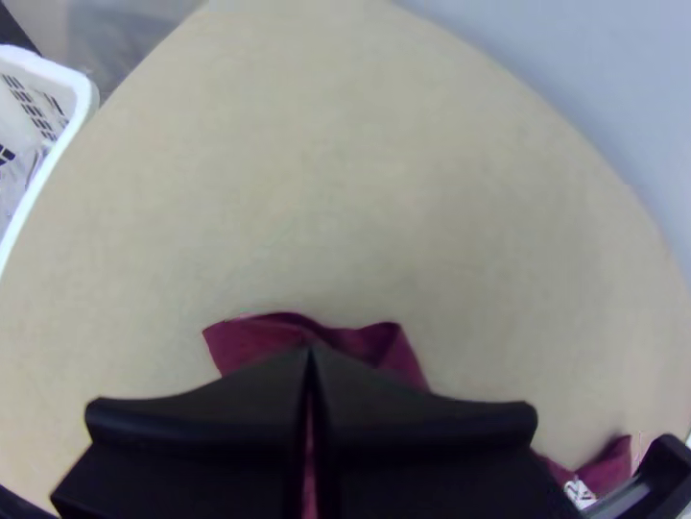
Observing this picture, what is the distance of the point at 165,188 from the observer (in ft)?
0.607

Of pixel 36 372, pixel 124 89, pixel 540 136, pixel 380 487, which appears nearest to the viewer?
pixel 380 487

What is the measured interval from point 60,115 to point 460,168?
1.356 ft

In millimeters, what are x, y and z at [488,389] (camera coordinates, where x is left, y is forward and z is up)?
(-101, 202, -88)

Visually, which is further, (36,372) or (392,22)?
(392,22)

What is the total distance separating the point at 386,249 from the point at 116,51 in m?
0.715

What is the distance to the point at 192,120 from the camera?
196mm

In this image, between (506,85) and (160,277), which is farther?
(506,85)

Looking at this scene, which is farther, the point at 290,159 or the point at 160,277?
the point at 290,159

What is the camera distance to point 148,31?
394 mm

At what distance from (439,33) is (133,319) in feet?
1.135

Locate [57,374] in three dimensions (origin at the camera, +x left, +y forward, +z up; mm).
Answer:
(191, 149, -78)

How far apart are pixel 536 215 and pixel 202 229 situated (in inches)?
9.63

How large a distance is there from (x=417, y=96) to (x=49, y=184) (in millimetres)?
291

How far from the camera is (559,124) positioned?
264 millimetres

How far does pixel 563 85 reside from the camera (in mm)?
253

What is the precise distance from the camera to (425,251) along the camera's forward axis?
0.685ft

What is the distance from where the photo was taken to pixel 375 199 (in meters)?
0.209

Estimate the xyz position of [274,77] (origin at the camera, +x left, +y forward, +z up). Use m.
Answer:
(0.048, 0.213, 0.134)

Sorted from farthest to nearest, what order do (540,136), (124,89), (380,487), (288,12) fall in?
(540,136) → (288,12) → (124,89) → (380,487)

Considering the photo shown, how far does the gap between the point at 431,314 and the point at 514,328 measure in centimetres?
7.0

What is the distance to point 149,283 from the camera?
17.4 centimetres

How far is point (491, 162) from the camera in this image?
0.233 m
